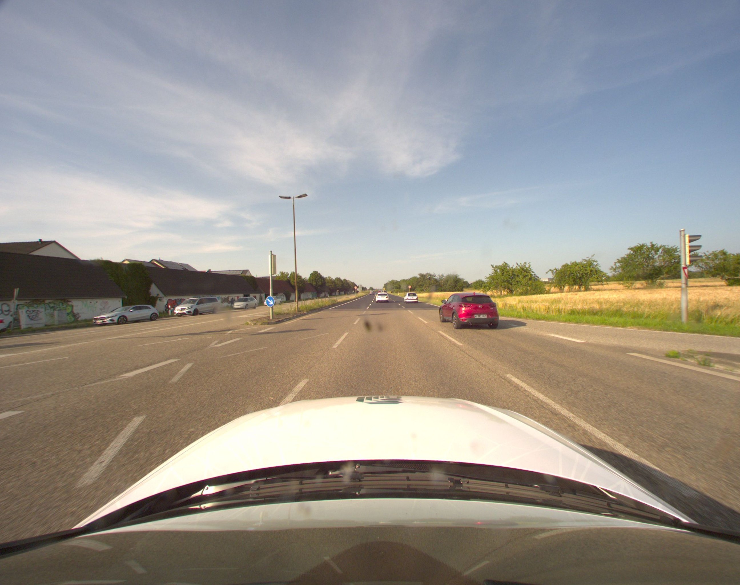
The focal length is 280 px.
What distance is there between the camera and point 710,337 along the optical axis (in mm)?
8586

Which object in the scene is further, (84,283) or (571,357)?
(84,283)

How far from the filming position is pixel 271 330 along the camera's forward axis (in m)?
12.0

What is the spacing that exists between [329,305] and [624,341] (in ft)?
81.5

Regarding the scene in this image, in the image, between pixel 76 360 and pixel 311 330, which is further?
pixel 311 330

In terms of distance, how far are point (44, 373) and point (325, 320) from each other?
10.8 meters

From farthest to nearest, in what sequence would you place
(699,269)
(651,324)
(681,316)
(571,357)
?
1. (699,269)
2. (681,316)
3. (651,324)
4. (571,357)

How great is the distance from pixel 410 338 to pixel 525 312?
12.0 metres

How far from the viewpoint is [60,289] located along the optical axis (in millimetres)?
25574

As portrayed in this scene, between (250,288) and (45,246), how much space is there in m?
31.2

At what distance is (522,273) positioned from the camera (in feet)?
135

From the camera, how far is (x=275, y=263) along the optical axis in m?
15.9

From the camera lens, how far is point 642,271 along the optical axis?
38745 mm

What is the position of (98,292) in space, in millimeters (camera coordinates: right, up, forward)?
(-28645, -121, 28648)

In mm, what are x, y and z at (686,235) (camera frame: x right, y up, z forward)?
(11439, 2004, 10178)

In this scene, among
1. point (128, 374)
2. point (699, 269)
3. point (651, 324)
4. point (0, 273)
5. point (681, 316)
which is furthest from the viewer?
point (699, 269)

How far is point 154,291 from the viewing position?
121 feet

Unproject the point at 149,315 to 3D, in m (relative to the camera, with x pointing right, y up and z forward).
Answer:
(-19.11, -2.09, 23.45)

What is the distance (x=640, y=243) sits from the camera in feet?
132

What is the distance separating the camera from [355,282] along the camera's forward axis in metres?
68.8

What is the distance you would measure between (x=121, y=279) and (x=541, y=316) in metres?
43.9

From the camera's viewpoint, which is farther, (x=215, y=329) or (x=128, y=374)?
(x=215, y=329)

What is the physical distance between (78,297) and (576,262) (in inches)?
2379
